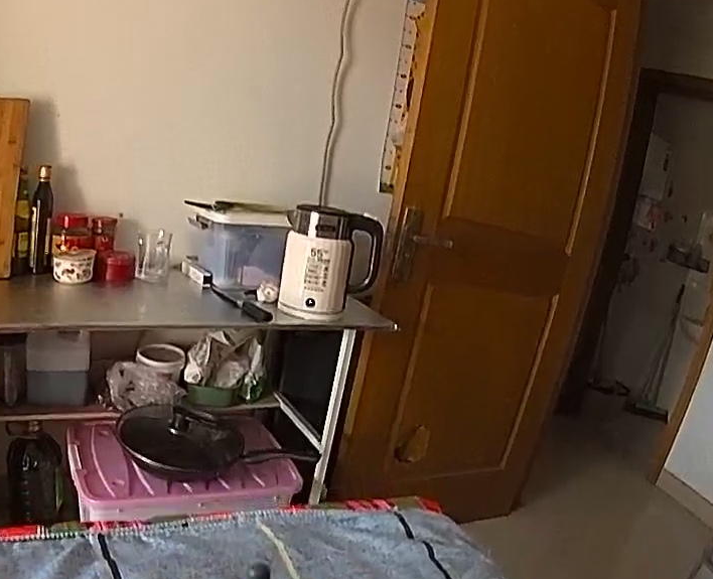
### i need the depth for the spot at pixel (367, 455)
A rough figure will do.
166 centimetres

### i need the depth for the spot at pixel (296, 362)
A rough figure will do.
169 centimetres

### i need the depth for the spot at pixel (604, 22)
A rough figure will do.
166 centimetres

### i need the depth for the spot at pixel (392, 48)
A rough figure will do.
176 centimetres

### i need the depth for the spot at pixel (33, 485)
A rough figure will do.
138 centimetres

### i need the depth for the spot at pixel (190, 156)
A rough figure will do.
156 centimetres

